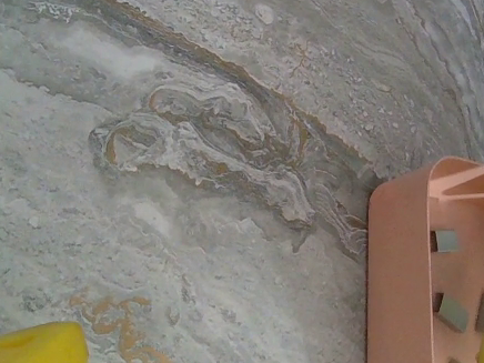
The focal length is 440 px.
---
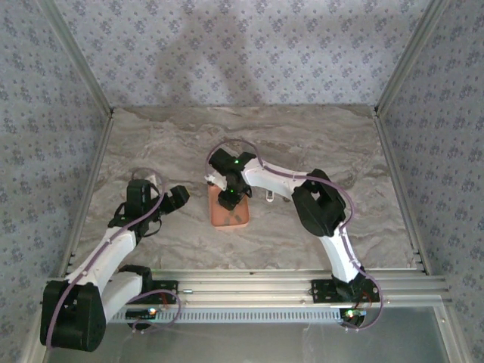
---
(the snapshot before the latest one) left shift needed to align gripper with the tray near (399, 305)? nope
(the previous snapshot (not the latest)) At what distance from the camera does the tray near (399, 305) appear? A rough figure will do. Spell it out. nineteen centimetres
